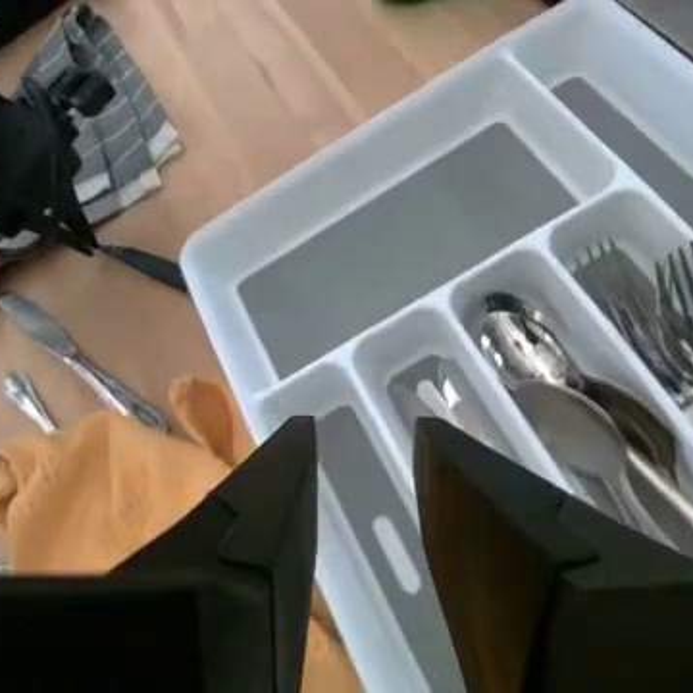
- From the middle of the image, which direction, left or right, should a sideways sweep go so that it meets the slim shiny metal utensil near (16, 385) on its way to the border?
A. left
B. right
- A.
- Consider two claims. First: the slim shiny metal utensil near (16, 385) is farther from the lens than the fork near (684, 339). Second: the fork near (684, 339) is farther from the lens than the slim shiny metal utensil near (16, 385). Which one is correct, the second claim or the first claim?
A. the first claim
B. the second claim
- A.
- If you counted objects on each side of the photo's vertical midline, which side's count, right or left, would leave out the slim shiny metal utensil near (16, 385)?
A. left
B. right
- B.
- Which side of the fork near (684, 339) do I nudge, left or right, so it ends up closer to the middle of the image?
A. right
B. left
- A.
- Leaving out the nearer of the fork near (684, 339) and the slim shiny metal utensil near (16, 385) to the camera, is the fork near (684, 339) the one left?
A. yes
B. no
- B.
- A curtain drawn across the picture starting from the right side would cover which first, the fork near (684, 339) or the knife near (29, 316)?
A. the fork
B. the knife
- A.
